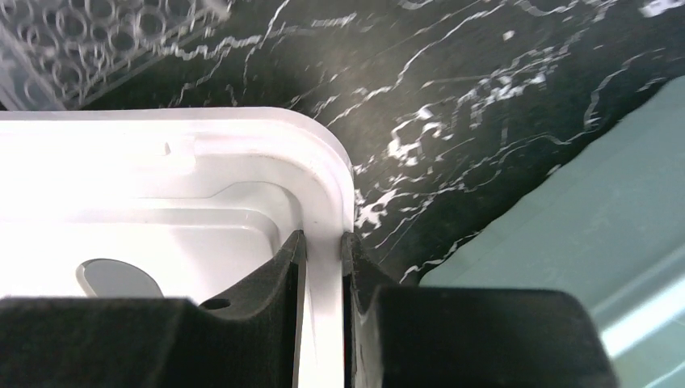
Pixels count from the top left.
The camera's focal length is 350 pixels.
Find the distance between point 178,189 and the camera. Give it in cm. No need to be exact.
Approximately 13 cm.
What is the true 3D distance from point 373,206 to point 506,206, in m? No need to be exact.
Approximately 0.10 m.
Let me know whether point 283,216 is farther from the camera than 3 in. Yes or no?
Yes.
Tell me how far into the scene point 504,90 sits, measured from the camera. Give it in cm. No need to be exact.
Approximately 24 cm.
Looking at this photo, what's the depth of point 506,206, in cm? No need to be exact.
Approximately 26 cm.
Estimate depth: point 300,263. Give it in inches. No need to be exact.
Approximately 4 in.
